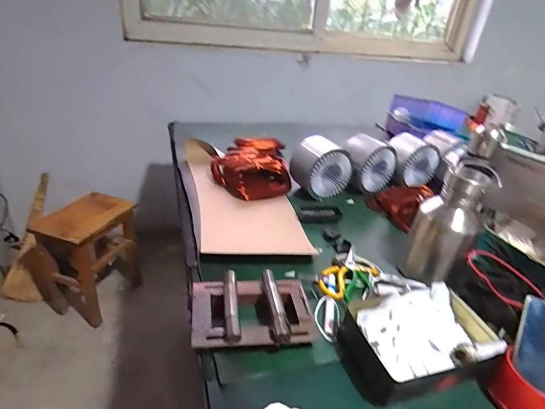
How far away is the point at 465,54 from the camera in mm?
2356

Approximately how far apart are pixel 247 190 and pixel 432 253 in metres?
0.524

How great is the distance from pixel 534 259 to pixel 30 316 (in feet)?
5.983

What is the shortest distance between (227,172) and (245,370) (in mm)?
659

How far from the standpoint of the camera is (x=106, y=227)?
4.502ft

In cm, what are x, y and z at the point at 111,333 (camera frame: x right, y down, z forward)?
(-68.4, 54.8, 148.0)

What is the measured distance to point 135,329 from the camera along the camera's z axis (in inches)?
59.25

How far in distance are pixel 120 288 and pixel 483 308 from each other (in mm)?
1578

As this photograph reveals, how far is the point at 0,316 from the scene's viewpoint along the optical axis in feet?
4.905

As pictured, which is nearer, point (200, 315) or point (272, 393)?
point (272, 393)

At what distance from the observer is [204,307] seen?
1.908ft

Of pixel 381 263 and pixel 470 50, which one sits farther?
pixel 470 50

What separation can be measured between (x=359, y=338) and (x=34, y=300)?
1657mm

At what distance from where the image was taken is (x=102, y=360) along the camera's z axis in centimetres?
138.5

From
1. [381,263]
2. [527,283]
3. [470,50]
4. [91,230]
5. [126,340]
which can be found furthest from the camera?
[470,50]

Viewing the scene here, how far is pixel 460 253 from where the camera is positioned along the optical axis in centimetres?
69.8

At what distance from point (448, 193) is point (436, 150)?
1.733ft

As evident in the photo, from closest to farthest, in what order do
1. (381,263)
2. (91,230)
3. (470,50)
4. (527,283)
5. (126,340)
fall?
(527,283) < (381,263) < (91,230) < (126,340) < (470,50)

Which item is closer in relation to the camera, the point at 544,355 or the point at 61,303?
the point at 544,355

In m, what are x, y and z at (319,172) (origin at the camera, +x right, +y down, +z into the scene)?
(0.132, -0.090, 0.982)

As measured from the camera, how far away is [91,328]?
1485 mm

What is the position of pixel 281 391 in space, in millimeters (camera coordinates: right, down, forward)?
(12, 266, 498)

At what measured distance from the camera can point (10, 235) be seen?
5.694ft
